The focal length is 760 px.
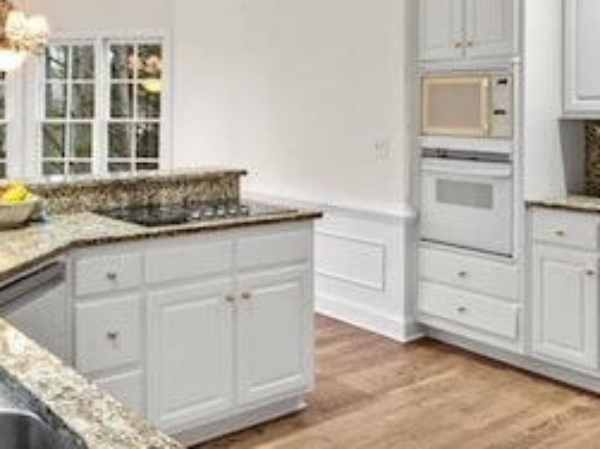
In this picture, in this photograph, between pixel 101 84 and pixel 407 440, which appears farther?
pixel 101 84

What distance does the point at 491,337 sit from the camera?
4210 mm

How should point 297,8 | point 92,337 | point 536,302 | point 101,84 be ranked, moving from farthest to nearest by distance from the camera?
point 101,84, point 297,8, point 536,302, point 92,337

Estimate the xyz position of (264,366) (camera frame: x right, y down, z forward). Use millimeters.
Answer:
(-161, 593, 3355)

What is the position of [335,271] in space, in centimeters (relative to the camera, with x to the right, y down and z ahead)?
(22, 28, 496)

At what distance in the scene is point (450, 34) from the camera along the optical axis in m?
4.16

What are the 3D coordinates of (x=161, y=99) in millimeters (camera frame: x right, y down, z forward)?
(-1224, -1110, 6505)

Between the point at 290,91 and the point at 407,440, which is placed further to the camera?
the point at 290,91

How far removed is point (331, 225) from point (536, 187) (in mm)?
1427

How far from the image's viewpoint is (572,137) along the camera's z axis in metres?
4.19

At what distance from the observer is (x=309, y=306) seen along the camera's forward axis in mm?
3487

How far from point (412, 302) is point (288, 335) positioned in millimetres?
1333

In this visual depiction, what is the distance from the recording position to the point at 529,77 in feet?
12.7

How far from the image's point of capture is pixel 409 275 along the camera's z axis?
4.51 meters

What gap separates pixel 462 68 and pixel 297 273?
1.58 m

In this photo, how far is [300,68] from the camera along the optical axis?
507 cm

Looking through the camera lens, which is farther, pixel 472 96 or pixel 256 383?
pixel 472 96

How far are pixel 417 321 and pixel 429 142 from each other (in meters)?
1.05

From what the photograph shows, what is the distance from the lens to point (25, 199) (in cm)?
301

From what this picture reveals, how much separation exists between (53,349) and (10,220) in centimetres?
56

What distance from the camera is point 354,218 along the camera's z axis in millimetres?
4774

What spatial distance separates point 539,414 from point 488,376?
1.57 ft

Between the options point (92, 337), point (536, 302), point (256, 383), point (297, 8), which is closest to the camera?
point (92, 337)
